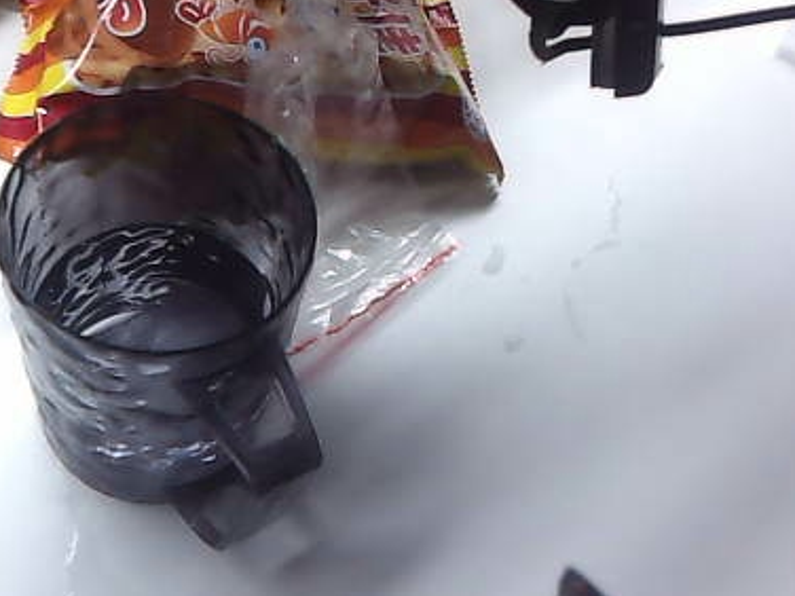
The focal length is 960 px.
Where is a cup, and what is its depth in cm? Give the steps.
Pixel: (153, 218)
Endpoints: (152, 93), (160, 499)
Apparent size = √((160 − 152)² + (499 − 93)²) = 406 px
Physical size ≈ 11.5 cm
Depth = focal length × physical size ÷ apparent size = 960 × 11.5 ÷ 406 = 27.2 cm
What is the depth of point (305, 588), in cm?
27.4
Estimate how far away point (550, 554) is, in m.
0.287
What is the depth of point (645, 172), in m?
0.381
